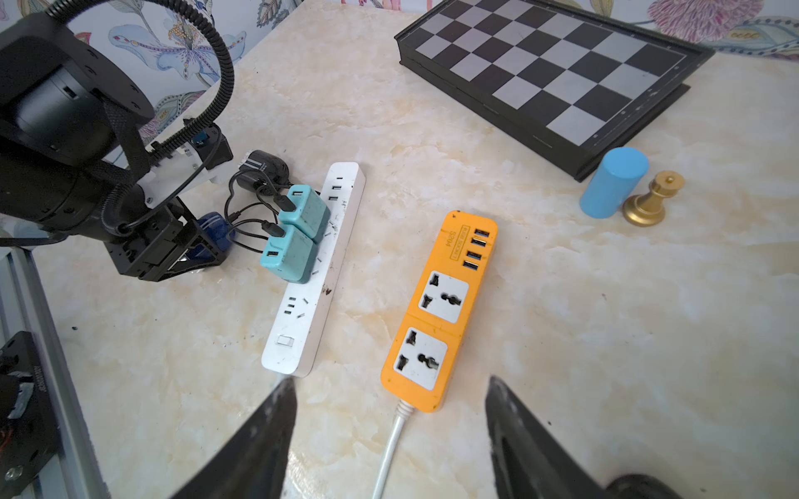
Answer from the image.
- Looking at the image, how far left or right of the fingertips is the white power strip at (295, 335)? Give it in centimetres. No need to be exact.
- left: 9 cm
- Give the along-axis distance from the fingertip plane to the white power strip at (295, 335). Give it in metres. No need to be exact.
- 0.13 m
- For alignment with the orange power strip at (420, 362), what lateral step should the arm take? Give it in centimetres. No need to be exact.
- right: 2 cm
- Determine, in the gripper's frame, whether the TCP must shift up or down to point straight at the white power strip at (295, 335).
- down
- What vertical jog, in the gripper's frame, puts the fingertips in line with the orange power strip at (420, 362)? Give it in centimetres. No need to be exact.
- down: 9 cm
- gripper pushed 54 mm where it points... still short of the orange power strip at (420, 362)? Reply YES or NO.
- YES
